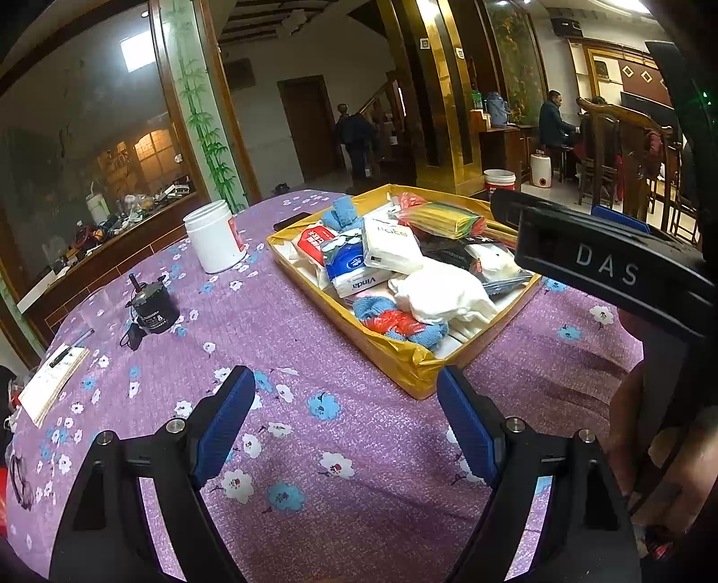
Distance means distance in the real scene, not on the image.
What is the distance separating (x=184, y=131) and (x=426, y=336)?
4.404 ft

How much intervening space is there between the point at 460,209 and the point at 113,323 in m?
0.58

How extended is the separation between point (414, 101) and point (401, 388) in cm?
228.0

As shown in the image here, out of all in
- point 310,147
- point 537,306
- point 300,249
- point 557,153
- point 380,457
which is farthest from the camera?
point 310,147

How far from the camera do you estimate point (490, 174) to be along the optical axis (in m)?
2.03

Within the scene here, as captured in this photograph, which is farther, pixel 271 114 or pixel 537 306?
pixel 271 114

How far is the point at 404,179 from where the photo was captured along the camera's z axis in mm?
2685

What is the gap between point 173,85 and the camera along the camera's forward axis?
0.81 metres

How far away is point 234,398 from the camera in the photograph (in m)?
0.09

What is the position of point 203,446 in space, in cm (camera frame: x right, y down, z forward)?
(-4.1, 4.4, 6.3)

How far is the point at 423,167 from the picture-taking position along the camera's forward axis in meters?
2.09

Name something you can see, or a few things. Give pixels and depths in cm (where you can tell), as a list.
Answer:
- notepad (51, 381)
- bench (287, 340): 25.4 cm
- white plastic jar (214, 236): 40.2 cm

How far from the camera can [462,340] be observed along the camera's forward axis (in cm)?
19.7

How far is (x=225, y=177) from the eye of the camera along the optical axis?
126.6 cm

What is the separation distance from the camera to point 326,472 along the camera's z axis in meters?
0.14

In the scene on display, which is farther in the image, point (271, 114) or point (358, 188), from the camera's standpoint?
point (271, 114)

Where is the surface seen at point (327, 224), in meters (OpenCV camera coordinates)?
(-0.023, -0.092, 0.356)

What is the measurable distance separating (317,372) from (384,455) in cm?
9.0
